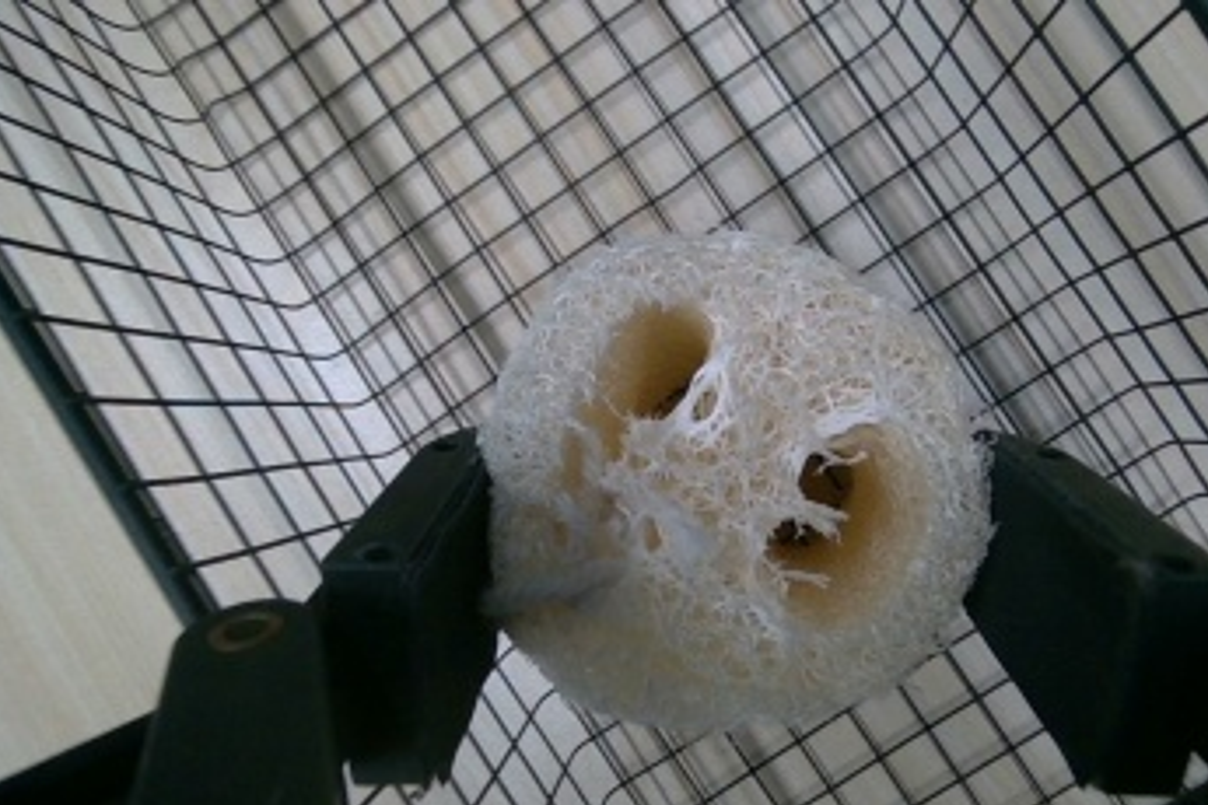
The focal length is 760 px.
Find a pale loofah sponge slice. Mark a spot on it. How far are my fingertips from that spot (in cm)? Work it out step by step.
Where the fingertips would meet: at (720, 464), depth: about 11.2 cm
Pale loofah sponge slice: at (740, 530), depth: about 7.3 cm
Ahead = object depth - fingertip depth = 7.3 - 11.2 = -3.9 cm
Right of the fingertips: about -0.1 cm
Down from the fingertips: about 0.4 cm
Straight-line distance = sqrt(ahead^2 + right^2 + down^2) = sqrt((-3.9)^2 + (-0.1)^2 + 0.4^2) = 3.9 cm
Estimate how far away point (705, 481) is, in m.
0.074
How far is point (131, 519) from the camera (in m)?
0.097
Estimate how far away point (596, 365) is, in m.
0.074
